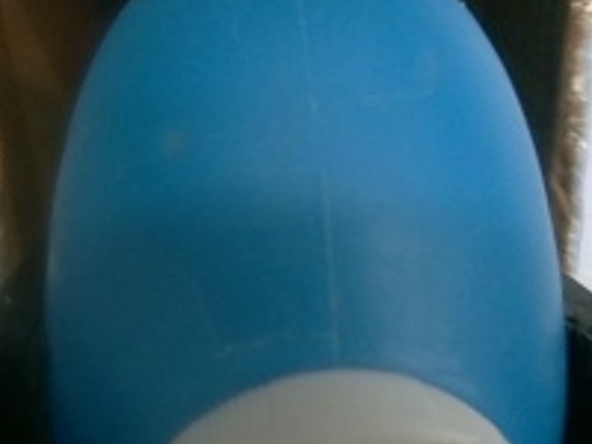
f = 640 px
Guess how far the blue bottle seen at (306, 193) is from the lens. 6.6 cm.
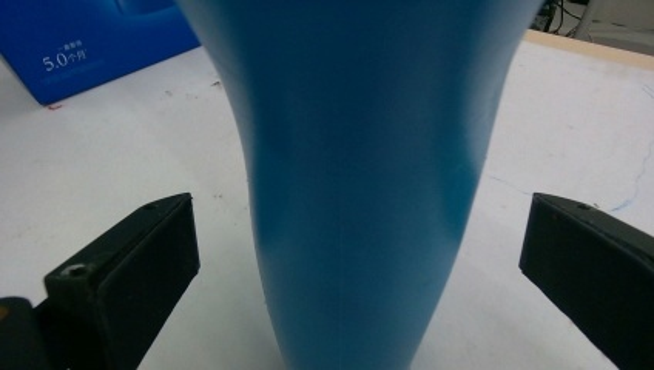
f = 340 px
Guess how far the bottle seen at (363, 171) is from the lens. 6.1 cm.
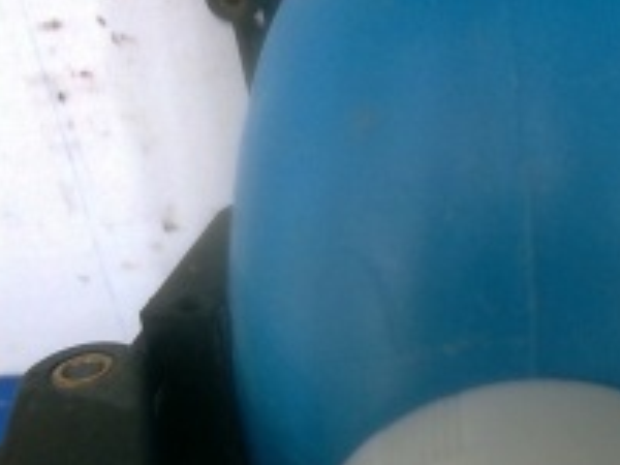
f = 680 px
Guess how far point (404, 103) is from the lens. 6.6 cm.
